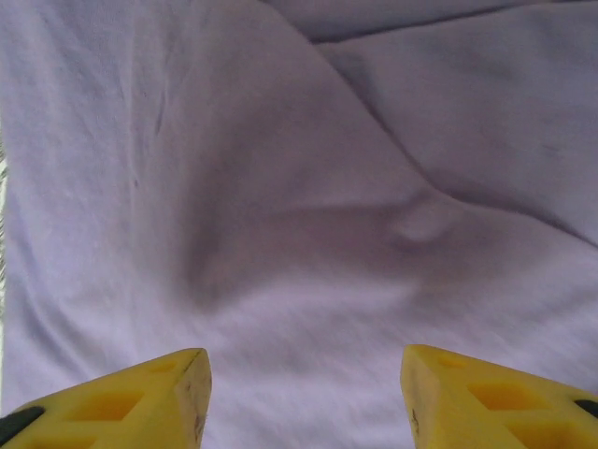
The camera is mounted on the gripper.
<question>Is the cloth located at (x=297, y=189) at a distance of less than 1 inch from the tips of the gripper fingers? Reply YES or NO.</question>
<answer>NO</answer>
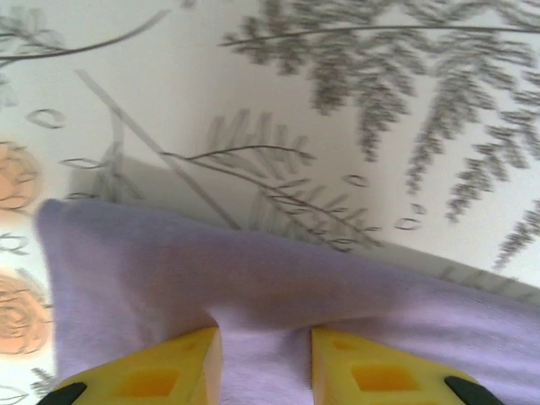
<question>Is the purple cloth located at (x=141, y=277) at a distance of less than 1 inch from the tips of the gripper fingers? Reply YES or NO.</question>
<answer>NO</answer>
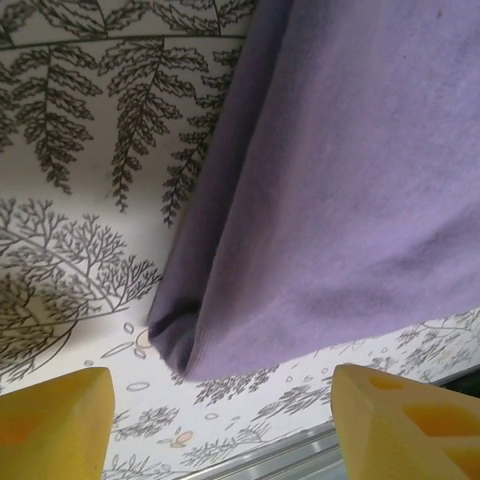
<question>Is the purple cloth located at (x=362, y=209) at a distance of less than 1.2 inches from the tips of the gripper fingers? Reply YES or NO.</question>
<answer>NO</answer>
